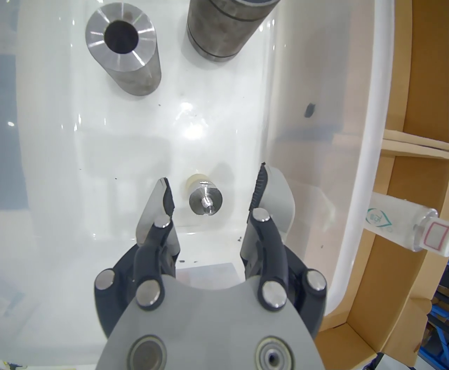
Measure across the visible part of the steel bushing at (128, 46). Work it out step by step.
Actual size ≈ 3.7 cm
Endpoints: (104, 69), (153, 25)
Size in pixels = √((153 - 104)² + (69 - 25)²) = 66 px
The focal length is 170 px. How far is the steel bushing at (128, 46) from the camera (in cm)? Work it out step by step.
Depth = focal length × actual size / size in pixels = 170 × 3.7 / 66 = 9.5 cm
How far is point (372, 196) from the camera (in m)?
0.155
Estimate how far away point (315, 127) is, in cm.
11.4
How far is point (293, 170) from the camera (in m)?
0.136
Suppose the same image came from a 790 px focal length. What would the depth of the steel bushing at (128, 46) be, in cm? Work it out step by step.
Depth = focal length × actual size / size in pixels = 790 × 3.7 / 66 = 44.3 cm
